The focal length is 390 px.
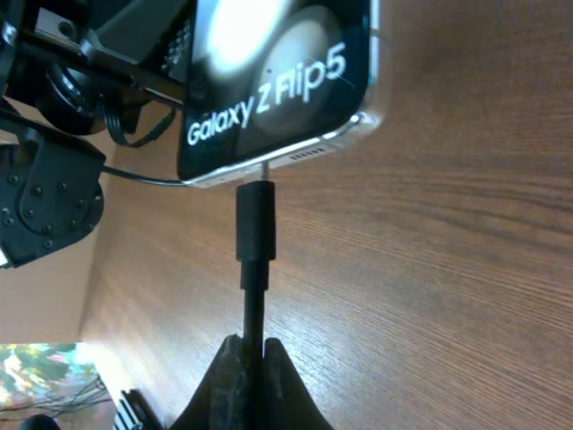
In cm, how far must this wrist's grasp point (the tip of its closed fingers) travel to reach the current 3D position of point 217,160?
5.1

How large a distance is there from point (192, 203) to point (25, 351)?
2.37 metres

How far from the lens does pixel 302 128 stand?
83mm

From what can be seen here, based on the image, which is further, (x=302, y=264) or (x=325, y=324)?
(x=302, y=264)

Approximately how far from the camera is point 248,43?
99 millimetres

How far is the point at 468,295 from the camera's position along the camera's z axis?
9.37 inches

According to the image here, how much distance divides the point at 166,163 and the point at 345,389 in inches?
17.86

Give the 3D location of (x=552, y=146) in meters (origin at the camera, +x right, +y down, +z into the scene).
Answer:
(0.143, -0.037, 0.219)

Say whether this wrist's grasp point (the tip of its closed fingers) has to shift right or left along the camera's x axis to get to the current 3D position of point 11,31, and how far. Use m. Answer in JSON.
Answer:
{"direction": "left", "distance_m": 0.102}

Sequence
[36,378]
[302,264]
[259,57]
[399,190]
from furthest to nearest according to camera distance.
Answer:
1. [36,378]
2. [302,264]
3. [399,190]
4. [259,57]

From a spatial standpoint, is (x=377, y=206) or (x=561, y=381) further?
(x=377, y=206)

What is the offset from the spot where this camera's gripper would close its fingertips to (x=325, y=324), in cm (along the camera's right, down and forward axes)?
(3.8, 5.4, 22.2)

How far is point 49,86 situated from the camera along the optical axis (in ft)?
0.68

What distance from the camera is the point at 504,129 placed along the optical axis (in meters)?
0.24

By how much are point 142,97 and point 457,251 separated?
0.20m

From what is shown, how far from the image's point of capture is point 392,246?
0.927ft

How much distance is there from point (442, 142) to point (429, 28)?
9.1 cm

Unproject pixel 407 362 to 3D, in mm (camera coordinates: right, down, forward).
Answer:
(79, 97, 259)

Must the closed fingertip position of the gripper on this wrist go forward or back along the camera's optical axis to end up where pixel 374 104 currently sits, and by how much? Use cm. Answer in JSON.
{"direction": "back", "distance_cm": 2.0}

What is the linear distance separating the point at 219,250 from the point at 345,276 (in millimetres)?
191

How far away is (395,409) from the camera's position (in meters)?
0.26

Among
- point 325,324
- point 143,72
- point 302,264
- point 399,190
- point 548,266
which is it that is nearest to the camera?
point 143,72

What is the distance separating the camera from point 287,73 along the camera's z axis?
8.8cm

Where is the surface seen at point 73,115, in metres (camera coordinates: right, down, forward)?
(-0.127, -0.059, 0.221)

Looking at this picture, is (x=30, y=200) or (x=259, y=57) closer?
(x=259, y=57)

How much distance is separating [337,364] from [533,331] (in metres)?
0.14

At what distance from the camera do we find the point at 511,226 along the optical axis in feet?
0.74
